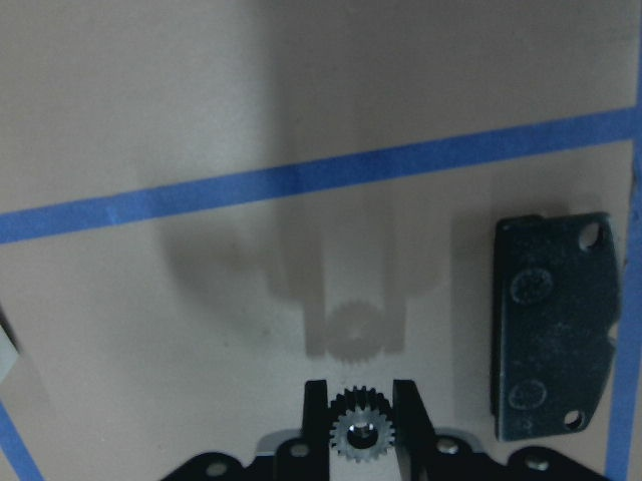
| dist the point at x=261, y=215 to the point at x=498, y=451 (centimetres) | 13.9 |
| dist the point at x=241, y=52 to the point at x=79, y=227 (centimetres) | 7.6 |
| dist the point at x=87, y=267 to the point at x=443, y=420 (centimetres) | 14.4 |
